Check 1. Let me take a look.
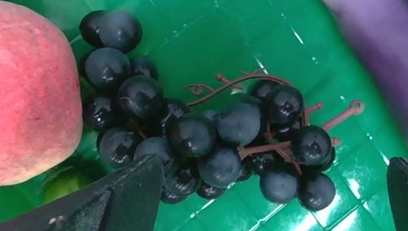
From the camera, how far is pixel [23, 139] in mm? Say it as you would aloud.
one hundred fifty-three millimetres
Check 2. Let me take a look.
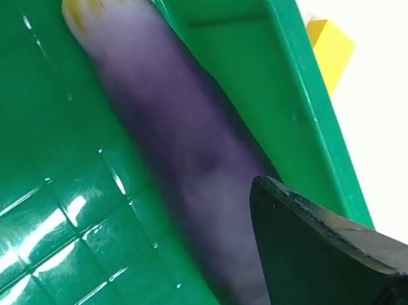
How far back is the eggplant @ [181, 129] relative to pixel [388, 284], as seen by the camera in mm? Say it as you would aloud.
eighty-eight millimetres
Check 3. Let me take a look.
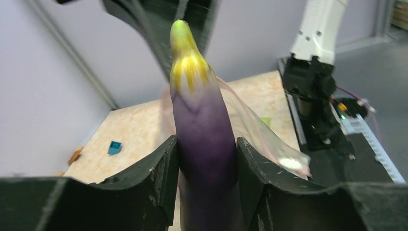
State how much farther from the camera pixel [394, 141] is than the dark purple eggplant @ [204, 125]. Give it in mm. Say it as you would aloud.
two hundred fifty-two millimetres
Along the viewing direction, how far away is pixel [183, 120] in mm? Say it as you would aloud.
one hundred twenty millimetres
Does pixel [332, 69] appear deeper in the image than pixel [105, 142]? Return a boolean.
false
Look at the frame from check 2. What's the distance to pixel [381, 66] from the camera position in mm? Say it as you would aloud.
two hundred eighty millimetres
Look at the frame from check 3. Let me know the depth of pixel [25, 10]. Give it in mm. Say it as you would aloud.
six hundred seventy-four millimetres
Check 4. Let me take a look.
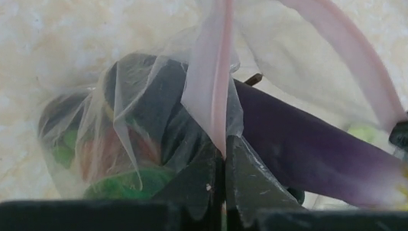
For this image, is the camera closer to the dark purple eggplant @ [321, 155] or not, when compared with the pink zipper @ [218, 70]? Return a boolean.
false
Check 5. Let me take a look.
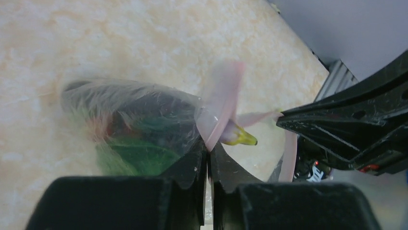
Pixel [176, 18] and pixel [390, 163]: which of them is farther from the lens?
pixel [176, 18]
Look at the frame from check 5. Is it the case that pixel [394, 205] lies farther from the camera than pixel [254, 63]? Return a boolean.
true
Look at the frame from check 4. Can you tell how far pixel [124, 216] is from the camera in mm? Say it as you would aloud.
thirty-four millimetres
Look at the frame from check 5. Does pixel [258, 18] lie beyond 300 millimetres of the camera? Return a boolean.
true
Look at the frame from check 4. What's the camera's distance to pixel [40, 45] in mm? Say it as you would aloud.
three hundred forty millimetres
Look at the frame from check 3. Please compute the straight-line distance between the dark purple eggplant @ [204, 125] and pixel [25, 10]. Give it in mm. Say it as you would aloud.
eight hundred eighty-six millimetres
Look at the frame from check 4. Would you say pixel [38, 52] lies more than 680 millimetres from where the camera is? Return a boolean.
false
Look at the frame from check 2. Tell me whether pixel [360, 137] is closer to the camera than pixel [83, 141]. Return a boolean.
false
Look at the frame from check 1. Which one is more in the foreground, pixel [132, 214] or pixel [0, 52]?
pixel [132, 214]
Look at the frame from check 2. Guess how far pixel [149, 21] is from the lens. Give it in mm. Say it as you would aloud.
one hundred fifty-nine millimetres
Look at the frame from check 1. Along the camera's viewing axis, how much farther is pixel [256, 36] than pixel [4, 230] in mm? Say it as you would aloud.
one hundred twenty-two millimetres
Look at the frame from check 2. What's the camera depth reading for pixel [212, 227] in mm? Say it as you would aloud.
one hundred eighty-two millimetres
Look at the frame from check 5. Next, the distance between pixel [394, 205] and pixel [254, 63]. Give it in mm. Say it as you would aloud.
six hundred twenty-three millimetres
